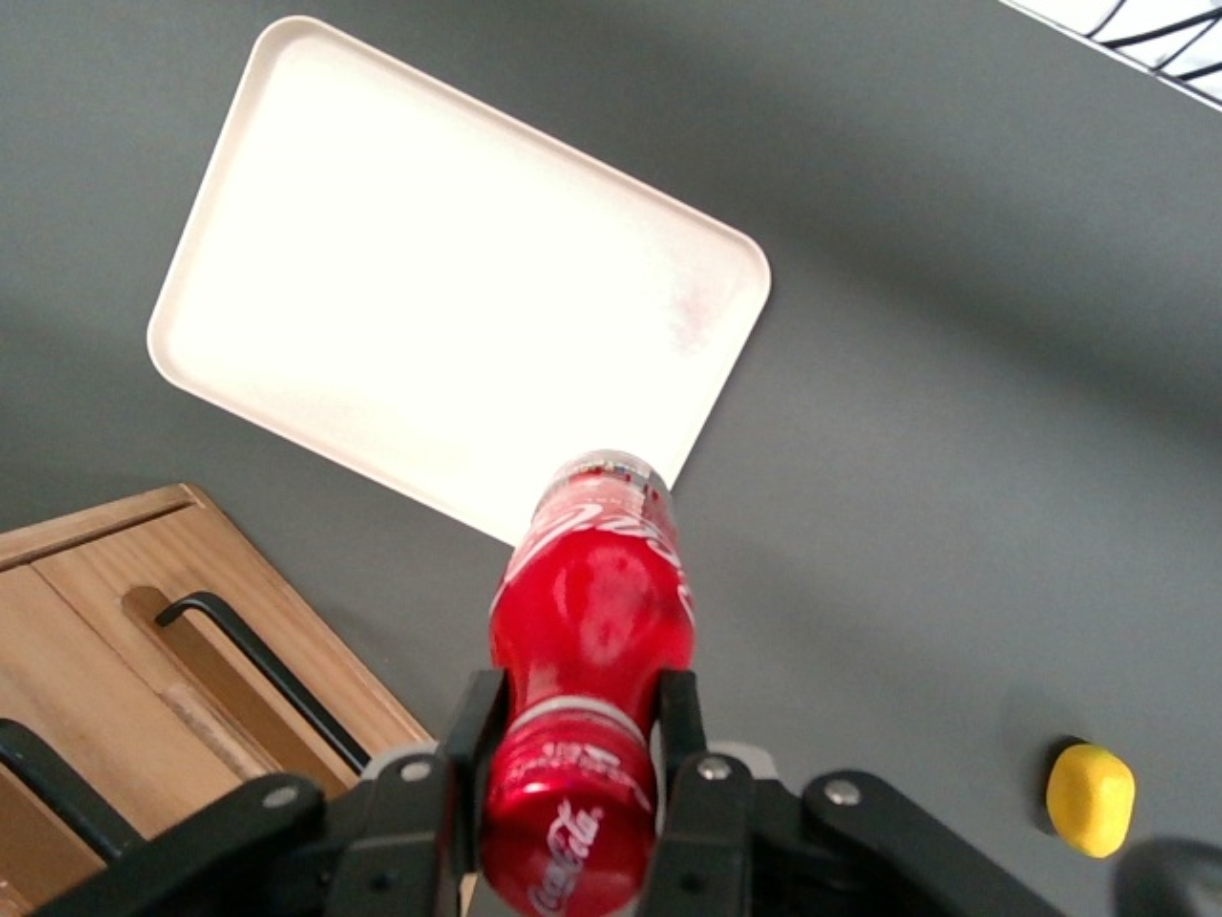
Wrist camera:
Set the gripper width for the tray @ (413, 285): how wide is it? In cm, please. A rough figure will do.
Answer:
Around 26 cm.
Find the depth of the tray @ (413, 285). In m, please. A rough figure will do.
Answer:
Around 0.50 m.
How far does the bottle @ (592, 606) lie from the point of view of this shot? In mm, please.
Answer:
Around 142 mm.
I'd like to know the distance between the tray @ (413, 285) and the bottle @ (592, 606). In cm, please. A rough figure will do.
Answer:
Around 41 cm.
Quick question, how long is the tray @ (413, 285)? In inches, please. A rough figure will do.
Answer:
Around 15 in.
